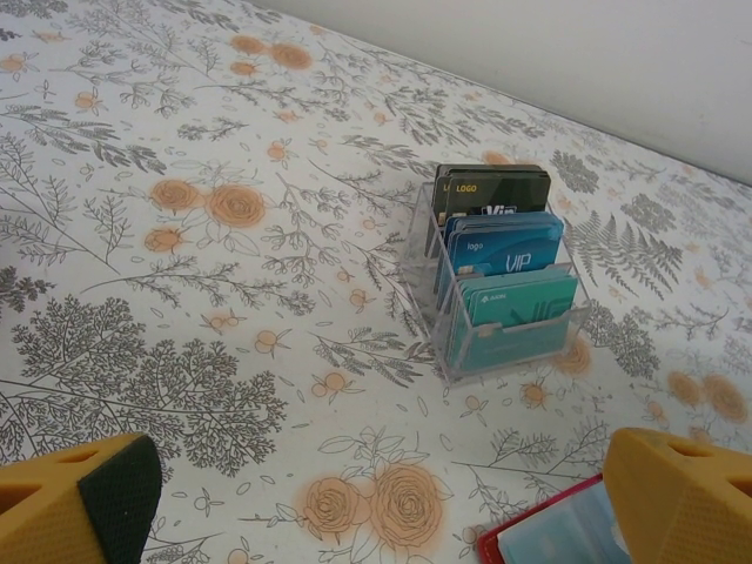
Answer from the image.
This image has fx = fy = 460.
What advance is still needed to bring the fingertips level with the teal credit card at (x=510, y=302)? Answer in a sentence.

I'd say 0.189 m.

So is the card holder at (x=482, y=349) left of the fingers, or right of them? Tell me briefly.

Right, no doubt.

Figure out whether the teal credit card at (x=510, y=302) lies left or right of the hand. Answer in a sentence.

The answer is right.

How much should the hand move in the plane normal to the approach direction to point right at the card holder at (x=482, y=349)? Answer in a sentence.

Aligning the claw with the card holder at (x=482, y=349) in the end effector's frame takes 0.066 m to the right and 0.091 m down.

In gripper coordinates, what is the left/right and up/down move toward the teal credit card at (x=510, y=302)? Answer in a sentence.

Move the gripper 0.084 m to the right and 0.064 m down.

